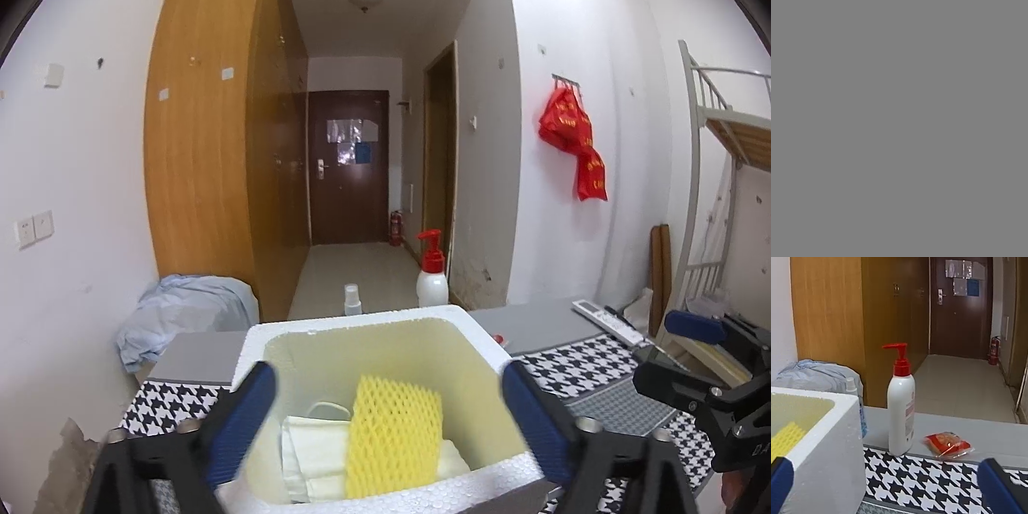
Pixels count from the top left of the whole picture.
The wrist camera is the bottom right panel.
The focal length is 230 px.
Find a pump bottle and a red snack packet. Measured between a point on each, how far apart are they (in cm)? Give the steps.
Pump bottle: at (900, 405), depth ≈ 36.9 cm
Red snack packet: at (946, 444), depth ≈ 39.9 cm
Gap in the image plane ≈ 11.2 cm
Depth gap = 39.9 - 36.9 = 3.0 cm
Straight-line distance = sqrt(gap in the image plane^2 + depth gap^2) = sqrt(11.2^2 + 3.0^2) = 11.6 cm
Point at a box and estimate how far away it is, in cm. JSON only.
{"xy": [824, 476], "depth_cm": 19.8}
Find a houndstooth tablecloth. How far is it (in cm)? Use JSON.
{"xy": [941, 513], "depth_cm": 28.7}
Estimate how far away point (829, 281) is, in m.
1.366
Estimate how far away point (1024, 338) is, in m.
2.217
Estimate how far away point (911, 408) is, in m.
0.392
